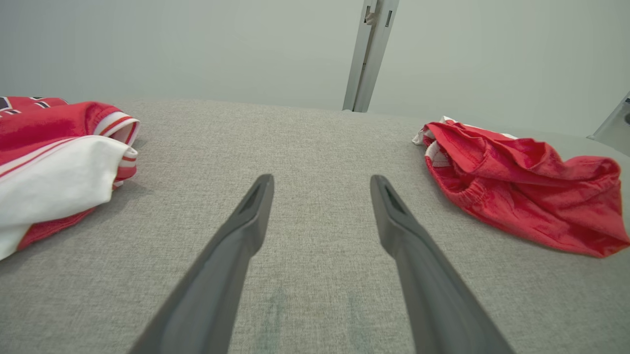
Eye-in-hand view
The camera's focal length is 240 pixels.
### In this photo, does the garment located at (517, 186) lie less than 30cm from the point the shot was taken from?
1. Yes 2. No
1.

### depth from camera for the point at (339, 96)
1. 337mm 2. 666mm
2.

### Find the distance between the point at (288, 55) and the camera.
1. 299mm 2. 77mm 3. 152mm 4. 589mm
4.

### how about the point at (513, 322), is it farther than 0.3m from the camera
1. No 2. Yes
1.

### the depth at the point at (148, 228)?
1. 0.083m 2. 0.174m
2.

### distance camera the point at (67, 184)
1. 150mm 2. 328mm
1.

